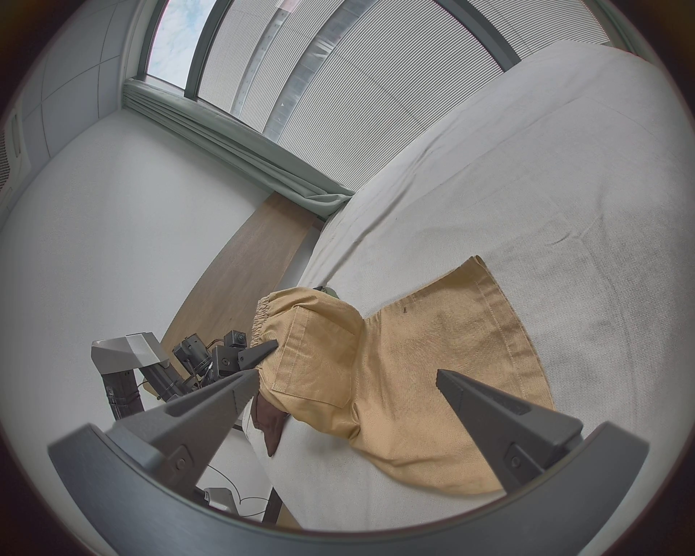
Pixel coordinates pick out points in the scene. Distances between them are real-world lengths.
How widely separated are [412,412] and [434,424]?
0.03 meters

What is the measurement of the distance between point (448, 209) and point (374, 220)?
1.021 feet

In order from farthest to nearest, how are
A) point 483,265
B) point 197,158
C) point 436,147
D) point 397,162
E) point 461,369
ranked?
point 197,158
point 397,162
point 436,147
point 483,265
point 461,369

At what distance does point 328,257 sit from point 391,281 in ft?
1.62

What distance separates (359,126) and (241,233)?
3.156 ft

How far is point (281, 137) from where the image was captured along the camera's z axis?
1040 mm

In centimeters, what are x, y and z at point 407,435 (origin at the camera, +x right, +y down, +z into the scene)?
(7.2, 18.6, 17.6)

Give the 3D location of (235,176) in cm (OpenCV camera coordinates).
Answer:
(-83.9, -77.7, 118.3)

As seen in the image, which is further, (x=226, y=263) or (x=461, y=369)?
(x=226, y=263)

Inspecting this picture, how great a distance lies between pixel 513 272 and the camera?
0.18 m

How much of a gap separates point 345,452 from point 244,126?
1.61 meters

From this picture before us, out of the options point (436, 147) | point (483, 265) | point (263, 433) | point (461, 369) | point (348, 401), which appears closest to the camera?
point (461, 369)

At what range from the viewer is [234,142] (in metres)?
0.99

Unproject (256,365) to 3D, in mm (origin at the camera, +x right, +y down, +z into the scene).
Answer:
(-124, 118, 229)

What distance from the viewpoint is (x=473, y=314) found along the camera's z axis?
192mm

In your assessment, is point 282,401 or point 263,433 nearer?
point 282,401

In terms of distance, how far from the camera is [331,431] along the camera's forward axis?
0.21m

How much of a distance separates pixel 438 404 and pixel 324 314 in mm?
194

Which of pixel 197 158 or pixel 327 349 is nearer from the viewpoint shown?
pixel 327 349

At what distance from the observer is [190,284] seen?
2.633 feet

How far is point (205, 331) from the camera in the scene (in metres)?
0.76

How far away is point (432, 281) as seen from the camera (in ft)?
0.87

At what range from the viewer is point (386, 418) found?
0.681ft
